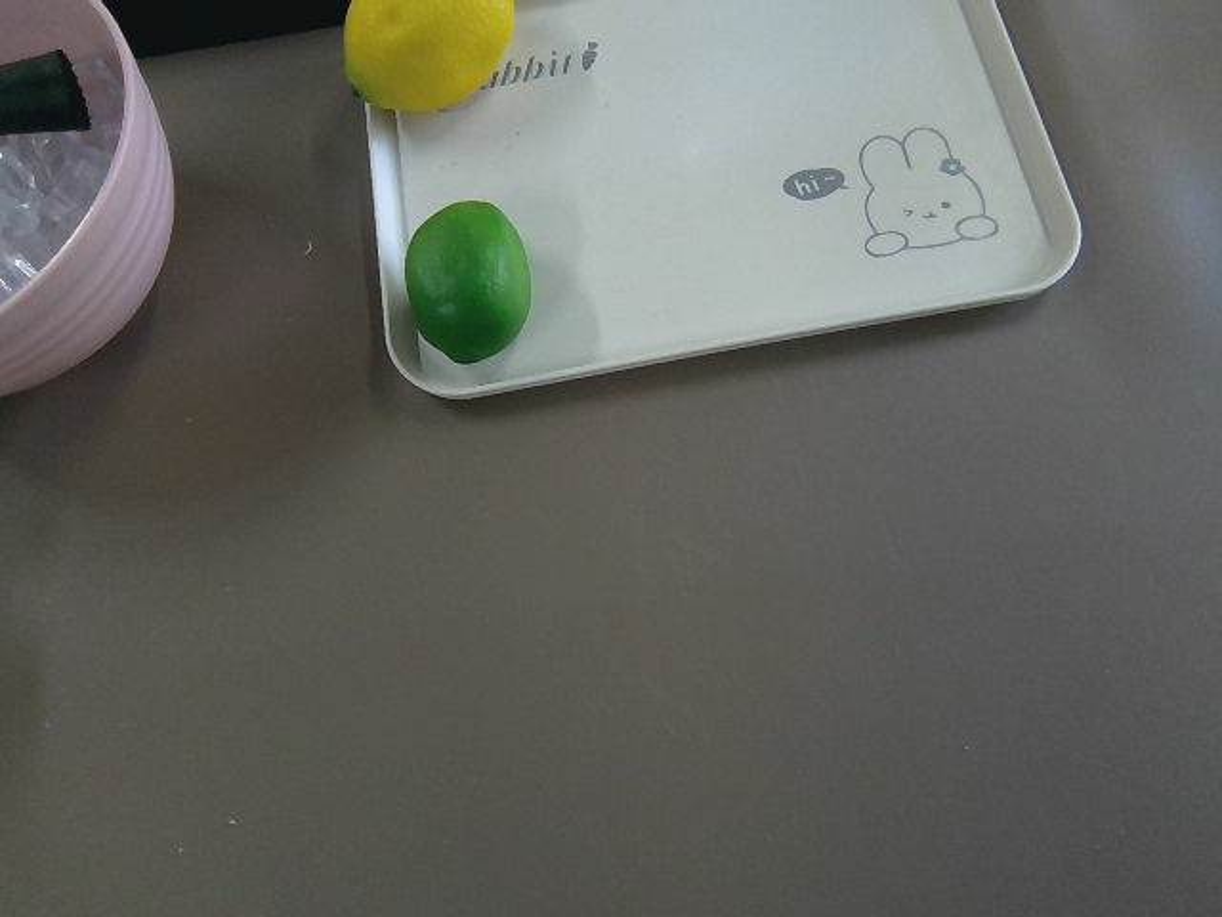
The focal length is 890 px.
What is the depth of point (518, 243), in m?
0.381
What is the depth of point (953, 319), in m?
0.389
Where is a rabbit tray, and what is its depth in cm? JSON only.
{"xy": [762, 289], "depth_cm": 39.8}
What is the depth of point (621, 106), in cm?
43.5
